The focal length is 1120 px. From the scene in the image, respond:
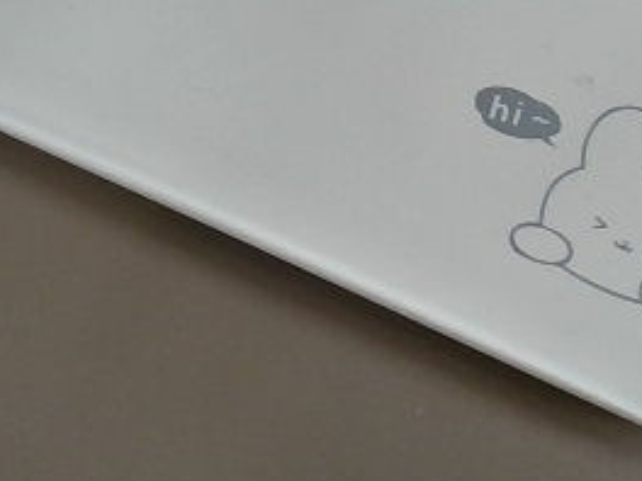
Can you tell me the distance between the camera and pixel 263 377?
33.2cm

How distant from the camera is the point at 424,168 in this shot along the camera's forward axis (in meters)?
0.353

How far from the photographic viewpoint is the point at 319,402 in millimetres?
329

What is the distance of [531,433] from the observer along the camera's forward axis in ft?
1.059

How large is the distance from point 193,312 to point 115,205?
0.044 metres

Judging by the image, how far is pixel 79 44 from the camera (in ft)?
1.228

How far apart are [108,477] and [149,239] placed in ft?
0.241

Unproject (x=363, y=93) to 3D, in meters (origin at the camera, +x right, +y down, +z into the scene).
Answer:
(0.014, -0.047, 0.364)

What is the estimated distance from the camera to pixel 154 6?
1.242 ft

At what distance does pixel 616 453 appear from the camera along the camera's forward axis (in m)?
0.320

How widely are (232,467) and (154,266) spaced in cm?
6.7

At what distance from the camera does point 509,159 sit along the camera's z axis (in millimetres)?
353

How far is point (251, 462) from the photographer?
1.061 ft

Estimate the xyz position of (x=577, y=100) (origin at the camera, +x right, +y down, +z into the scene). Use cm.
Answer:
(8.2, -4.5, 35.9)

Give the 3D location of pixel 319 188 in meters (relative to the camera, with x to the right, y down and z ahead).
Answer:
(0.000, -0.016, 0.352)

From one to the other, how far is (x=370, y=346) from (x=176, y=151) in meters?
0.089

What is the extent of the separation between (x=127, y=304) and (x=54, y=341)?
2.4 centimetres

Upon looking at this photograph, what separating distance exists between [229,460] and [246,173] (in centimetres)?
9.0
